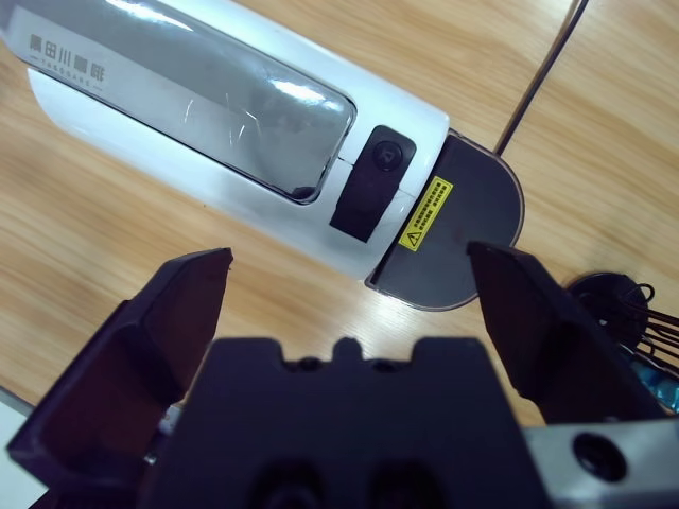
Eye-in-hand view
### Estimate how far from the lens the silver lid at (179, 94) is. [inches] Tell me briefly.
The silver lid at (179, 94) sits about 5.2 in away.

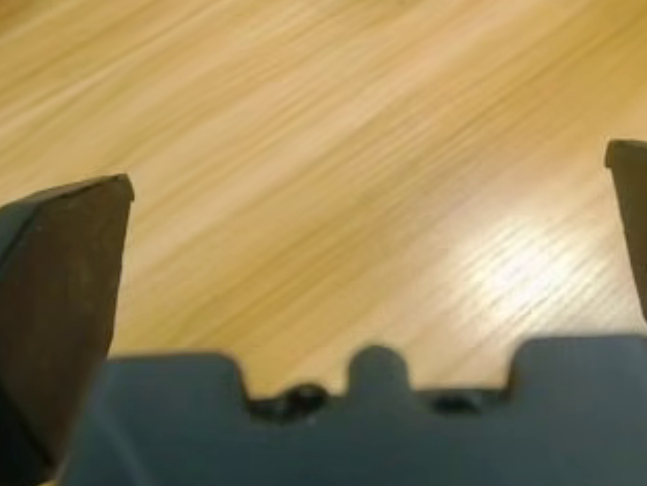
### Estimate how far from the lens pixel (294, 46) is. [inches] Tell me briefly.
Pixel (294, 46) sits about 11.9 in away.

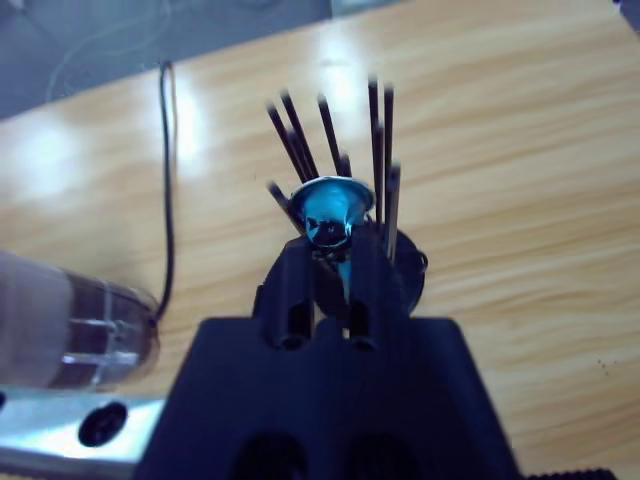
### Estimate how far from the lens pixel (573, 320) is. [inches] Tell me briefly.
Pixel (573, 320) sits about 10.2 in away.

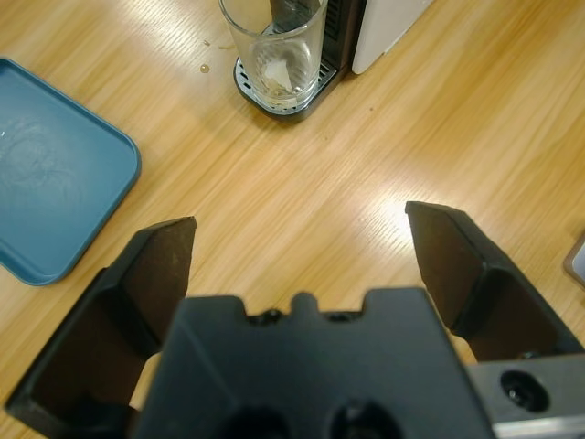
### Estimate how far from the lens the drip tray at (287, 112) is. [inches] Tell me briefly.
The drip tray at (287, 112) sits about 10.0 in away.

